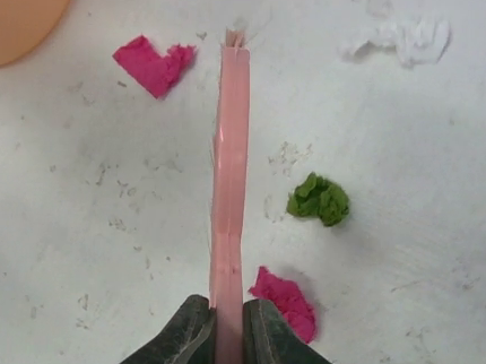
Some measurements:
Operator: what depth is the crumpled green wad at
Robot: 38.7 centimetres
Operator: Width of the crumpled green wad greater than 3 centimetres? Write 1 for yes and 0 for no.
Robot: 1
